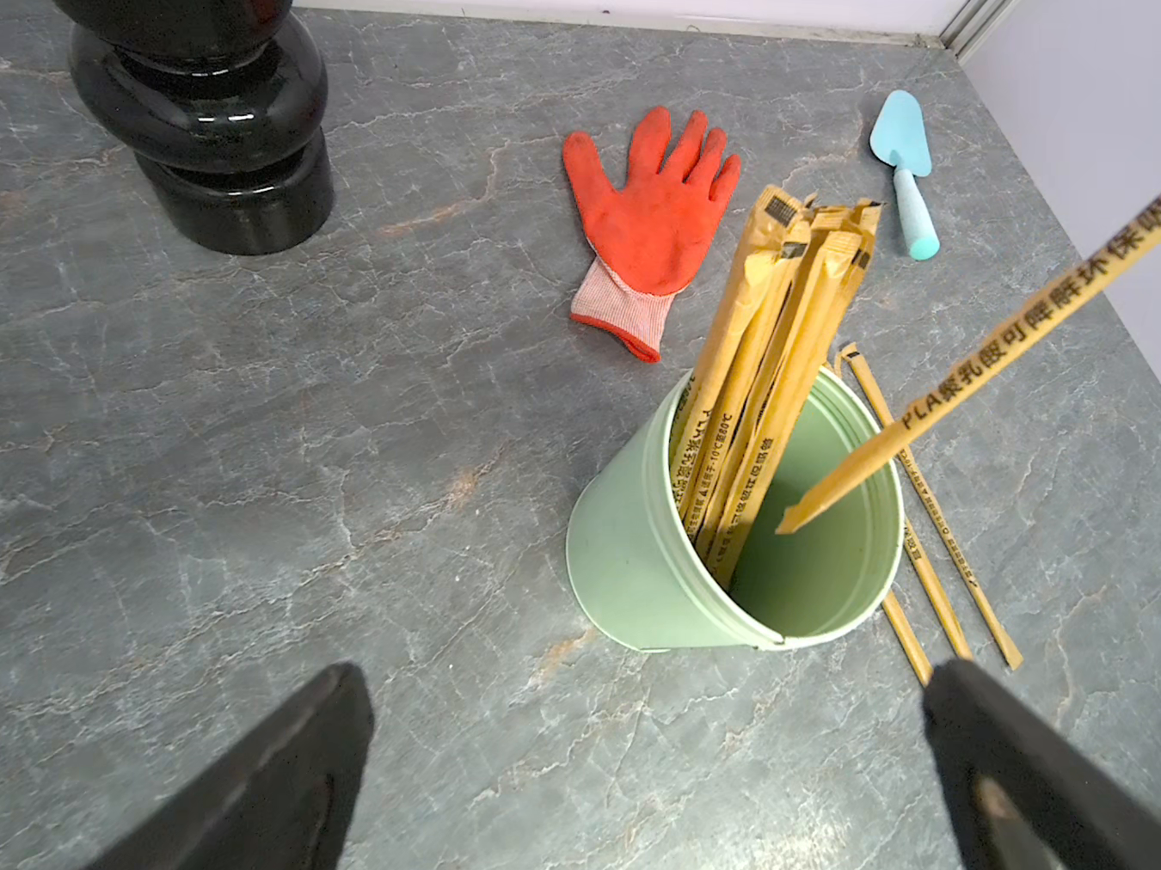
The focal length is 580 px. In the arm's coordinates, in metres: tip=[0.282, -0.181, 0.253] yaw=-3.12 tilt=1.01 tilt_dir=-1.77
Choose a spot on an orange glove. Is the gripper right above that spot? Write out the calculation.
Orange glove: pixel (654, 217)
Where the gripper would land: (482, 701)
Error right in the image: about 0.088 m
Error up in the image: about 0.305 m
Image right, in the arm's axes = (cos(yaw), sin(yaw)) = (cos(-3.12), sin(-3.12)) = (-1.000, -0.022)
Image up, in the arm's axes = (-sin(yaw), cos(yaw)) = (0.022, -1.000)
Move = error right * image right + error up * image up = 0.088 * (-1.000, -0.022) + 0.305 * (0.022, -1.000) = (-0.081, -0.307) m
New position = tip + move = (0.282, -0.181) + (-0.081, -0.307) = (0.201, -0.488) m
Length of the move = sqrt((-0.081)^2 + (-0.307)^2) = 0.318 m
Lined up (within 0.02 m)? 0.318 >= 0.02, so no
